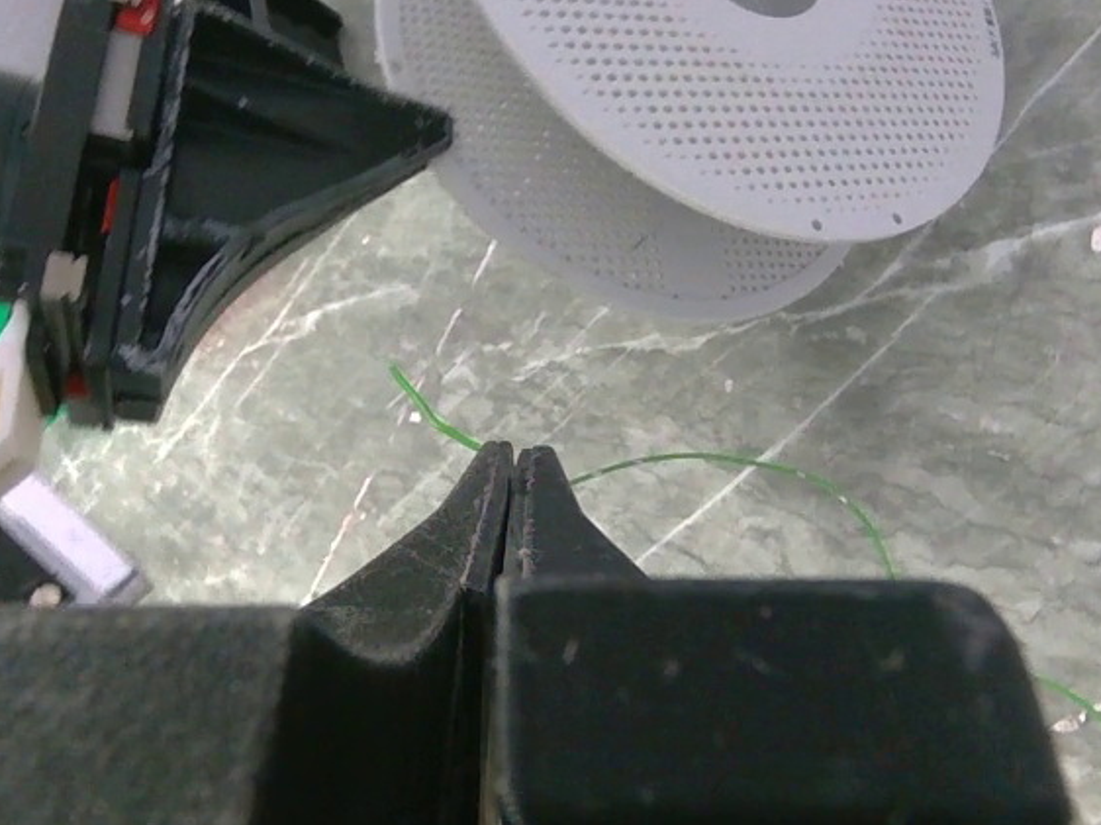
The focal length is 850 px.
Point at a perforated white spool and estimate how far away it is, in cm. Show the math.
Pixel: (663, 261)
Endpoints: (376, 5), (758, 315)
Apparent size = √((758 − 376)² + (315 − 5)²) = 492 px
Physical size ≈ 15.3 cm
Distance = focal length × physical size ÷ apparent size = 850 × 15.3 ÷ 492 = 26.4 cm
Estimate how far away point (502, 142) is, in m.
0.268
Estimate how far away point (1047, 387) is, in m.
0.283
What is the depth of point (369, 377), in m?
0.483
